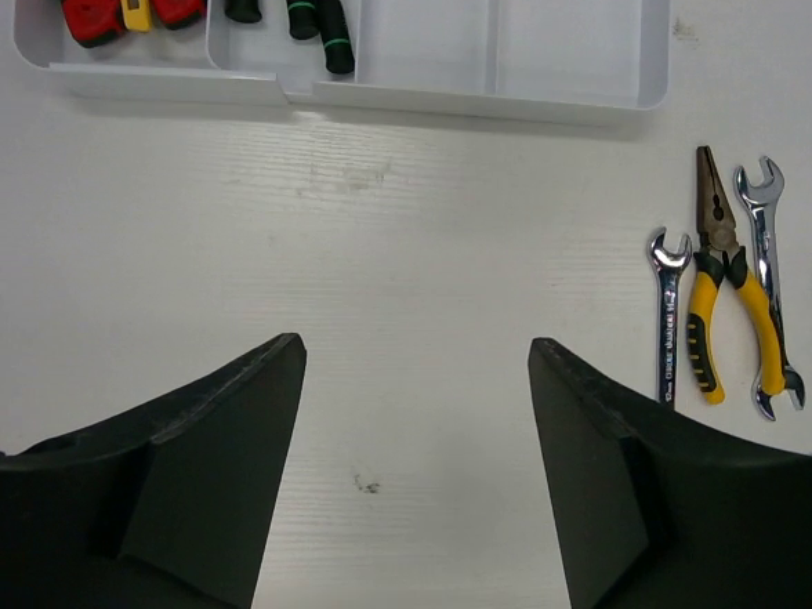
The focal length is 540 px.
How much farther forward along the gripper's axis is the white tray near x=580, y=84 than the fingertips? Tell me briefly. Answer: 234 millimetres ahead.
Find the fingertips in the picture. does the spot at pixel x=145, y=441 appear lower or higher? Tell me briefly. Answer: In the picture, the spot at pixel x=145, y=441 appears lower than the fingertips.
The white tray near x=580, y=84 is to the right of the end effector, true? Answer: yes
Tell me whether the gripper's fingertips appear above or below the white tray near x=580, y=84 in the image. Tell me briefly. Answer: The gripper's fingertips appear below the white tray near x=580, y=84 in the image.
